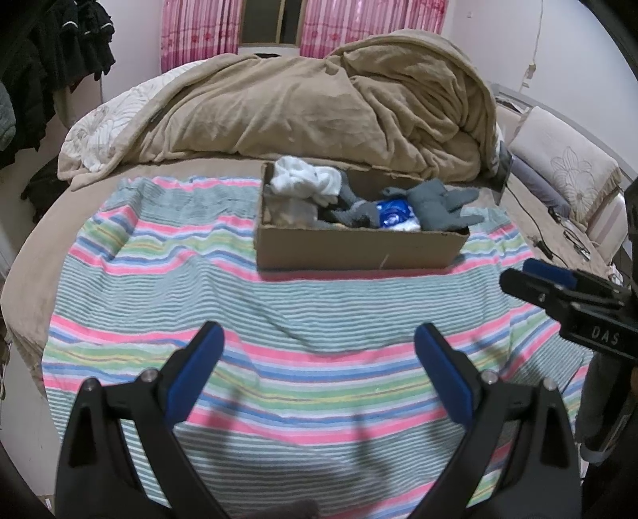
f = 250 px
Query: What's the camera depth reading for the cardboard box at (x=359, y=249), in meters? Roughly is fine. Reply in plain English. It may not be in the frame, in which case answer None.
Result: Depth: 0.25 m.
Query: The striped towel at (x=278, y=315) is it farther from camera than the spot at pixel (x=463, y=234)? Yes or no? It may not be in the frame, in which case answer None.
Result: no
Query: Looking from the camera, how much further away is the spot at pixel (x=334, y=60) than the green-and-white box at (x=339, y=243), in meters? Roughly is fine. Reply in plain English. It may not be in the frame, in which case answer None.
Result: None
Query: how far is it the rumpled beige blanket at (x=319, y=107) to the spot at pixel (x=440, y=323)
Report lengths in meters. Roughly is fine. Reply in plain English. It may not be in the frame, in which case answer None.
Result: Straight line: 0.46 m.
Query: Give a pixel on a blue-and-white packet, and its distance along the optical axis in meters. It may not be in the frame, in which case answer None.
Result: (x=393, y=213), 0.30 m
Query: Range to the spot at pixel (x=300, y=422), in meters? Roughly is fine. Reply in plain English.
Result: 0.17 m.
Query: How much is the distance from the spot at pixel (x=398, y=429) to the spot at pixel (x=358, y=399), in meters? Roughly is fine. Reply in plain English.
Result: Roughly 0.06 m.
